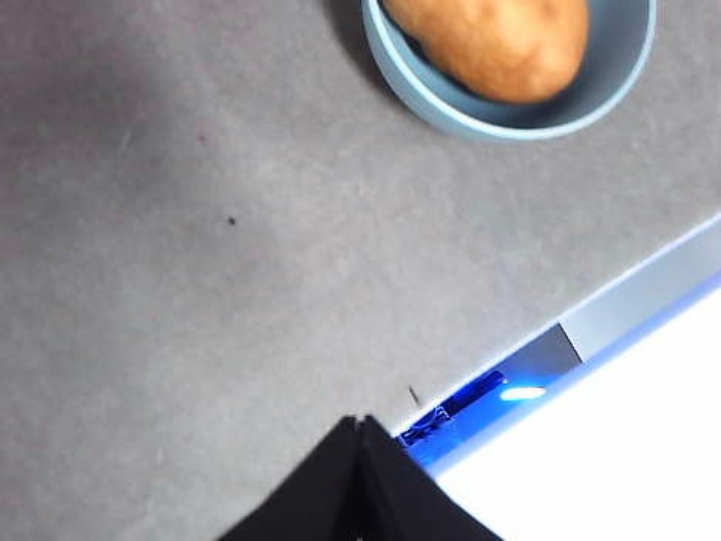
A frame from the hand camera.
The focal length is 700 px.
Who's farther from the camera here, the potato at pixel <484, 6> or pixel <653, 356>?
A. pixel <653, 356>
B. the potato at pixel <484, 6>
A

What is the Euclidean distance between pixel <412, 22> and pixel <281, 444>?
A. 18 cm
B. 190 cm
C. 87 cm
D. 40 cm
A

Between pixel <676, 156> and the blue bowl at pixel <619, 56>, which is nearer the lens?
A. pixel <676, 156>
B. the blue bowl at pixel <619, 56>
B

